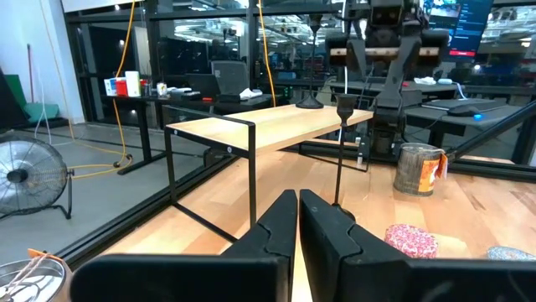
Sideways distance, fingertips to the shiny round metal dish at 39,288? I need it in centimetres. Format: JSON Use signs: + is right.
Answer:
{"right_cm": -25.9}
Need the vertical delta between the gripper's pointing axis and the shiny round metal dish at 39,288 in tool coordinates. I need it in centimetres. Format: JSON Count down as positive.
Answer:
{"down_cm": 17.9}
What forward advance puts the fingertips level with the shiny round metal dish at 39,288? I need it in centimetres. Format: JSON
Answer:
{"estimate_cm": 12.5}
